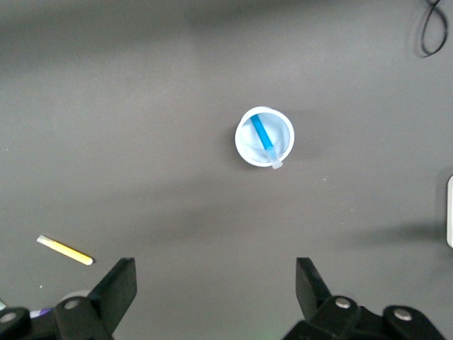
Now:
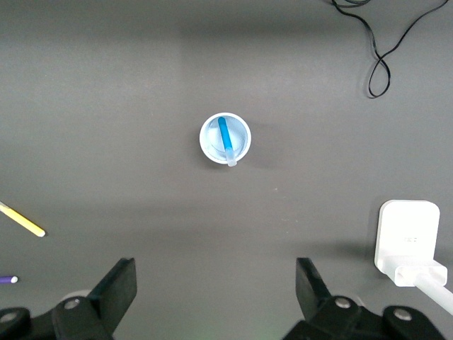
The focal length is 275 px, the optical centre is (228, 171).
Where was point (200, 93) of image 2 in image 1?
[224, 89]
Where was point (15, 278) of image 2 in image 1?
hidden
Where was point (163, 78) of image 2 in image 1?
[180, 80]
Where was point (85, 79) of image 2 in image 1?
[98, 97]
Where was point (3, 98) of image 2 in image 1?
[22, 133]
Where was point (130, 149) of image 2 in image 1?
[160, 163]
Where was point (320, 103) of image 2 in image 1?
[364, 74]
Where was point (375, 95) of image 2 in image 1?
[430, 53]
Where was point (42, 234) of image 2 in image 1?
[90, 261]
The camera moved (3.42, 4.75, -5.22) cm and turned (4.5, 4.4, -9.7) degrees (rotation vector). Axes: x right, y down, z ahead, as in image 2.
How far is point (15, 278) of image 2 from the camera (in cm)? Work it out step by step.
Match in image 1: hidden, so can't triangulate
Estimated depth ≈ 66.7 cm
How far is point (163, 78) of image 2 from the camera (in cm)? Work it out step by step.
Match in image 1: (180, 80)
Lens distortion: small
Corrected for the turn = (180, 80) rotated by (-4.5, -4.4, 9.7) degrees = (174, 94)
Shift in y = 94 - 78 = 16 px
Pixels from centre = 94 - 171 = -77 px
Depth = (focal length × move down - pixels from centre × move ahead) / shift = (275 × 4.75 - (-77) × (-5.22)) / 16 = (1306.25 - 401.94) / 16 = 904.31 / 16 = 56.5 cm
